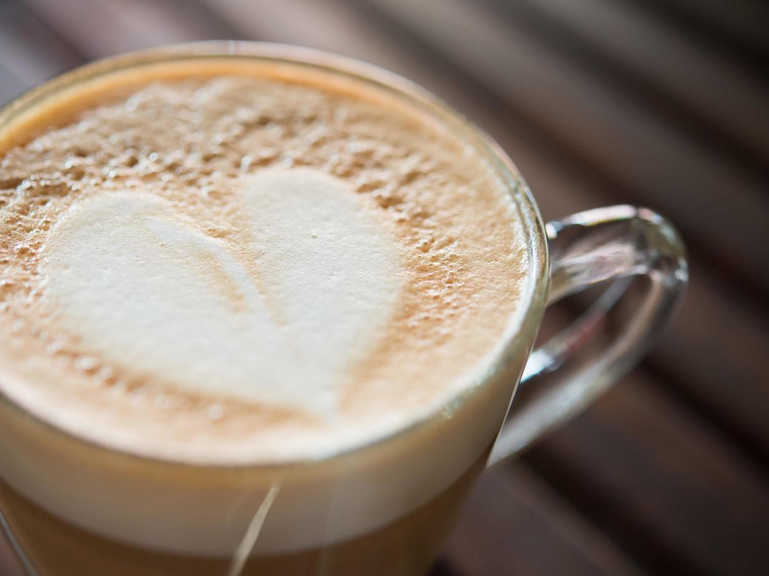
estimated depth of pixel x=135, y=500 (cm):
15.8
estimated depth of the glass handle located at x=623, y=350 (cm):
22.2
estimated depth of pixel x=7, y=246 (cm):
17.5
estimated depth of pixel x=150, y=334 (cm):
16.5
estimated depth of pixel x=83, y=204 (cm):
18.1
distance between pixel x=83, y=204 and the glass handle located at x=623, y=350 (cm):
9.0
